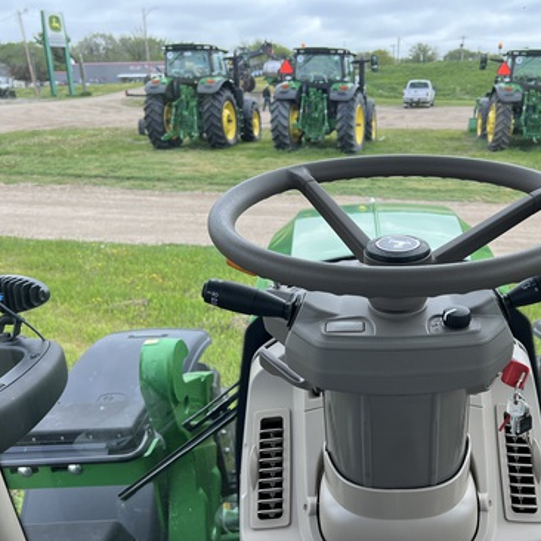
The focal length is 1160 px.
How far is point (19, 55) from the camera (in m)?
1.280
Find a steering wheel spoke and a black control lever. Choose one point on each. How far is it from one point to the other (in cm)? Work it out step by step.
Steering wheel spoke: at (495, 225), depth ≈ 129.9 cm
Black control lever: at (246, 299), depth ≈ 121.6 cm
Gap in the image plane ≈ 28.5 cm
Depth gap = 129.9 - 121.6 = 8.3 cm
Distance = sqrt(gap in the image plane^2 + depth gap^2) = sqrt(28.5^2 + 8.3^2) = 29.7 cm
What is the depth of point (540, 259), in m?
1.148
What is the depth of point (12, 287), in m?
1.453
